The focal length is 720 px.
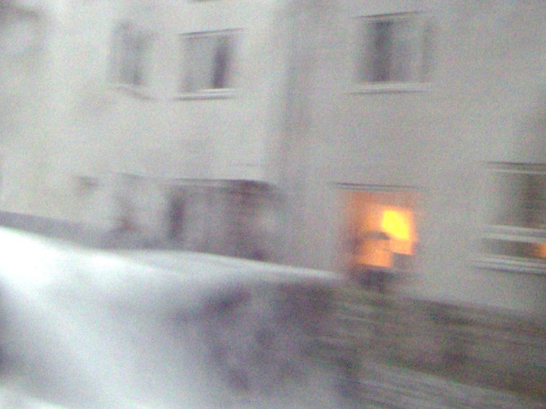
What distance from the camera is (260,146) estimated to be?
1339cm

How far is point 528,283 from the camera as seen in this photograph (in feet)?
27.5

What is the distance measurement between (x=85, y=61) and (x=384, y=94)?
17.0 feet

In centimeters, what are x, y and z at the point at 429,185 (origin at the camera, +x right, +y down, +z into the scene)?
(181, -21, 890)

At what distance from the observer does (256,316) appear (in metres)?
2.38

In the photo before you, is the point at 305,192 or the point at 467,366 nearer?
the point at 467,366

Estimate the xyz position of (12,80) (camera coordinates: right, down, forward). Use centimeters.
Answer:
(-447, -205, 1200)

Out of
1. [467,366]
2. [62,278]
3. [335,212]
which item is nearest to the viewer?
[62,278]

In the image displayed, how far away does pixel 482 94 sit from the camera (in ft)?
28.6

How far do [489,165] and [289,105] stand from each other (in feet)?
17.2

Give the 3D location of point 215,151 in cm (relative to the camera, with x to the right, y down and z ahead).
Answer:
(-114, -98, 1380)

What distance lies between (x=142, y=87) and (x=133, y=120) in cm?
82

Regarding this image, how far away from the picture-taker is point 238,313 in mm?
2299

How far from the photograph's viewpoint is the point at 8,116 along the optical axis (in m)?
12.0

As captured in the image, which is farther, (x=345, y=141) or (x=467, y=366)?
(x=345, y=141)

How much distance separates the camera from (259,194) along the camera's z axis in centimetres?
1217

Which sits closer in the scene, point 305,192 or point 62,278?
point 62,278

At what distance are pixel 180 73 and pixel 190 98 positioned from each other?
53 centimetres

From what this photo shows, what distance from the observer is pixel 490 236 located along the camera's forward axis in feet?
28.1

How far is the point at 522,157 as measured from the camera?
8.50 metres

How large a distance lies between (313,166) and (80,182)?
4.13 m

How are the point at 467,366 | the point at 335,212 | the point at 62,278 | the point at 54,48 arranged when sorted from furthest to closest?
1. the point at 335,212
2. the point at 54,48
3. the point at 467,366
4. the point at 62,278

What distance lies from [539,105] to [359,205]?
4630 mm
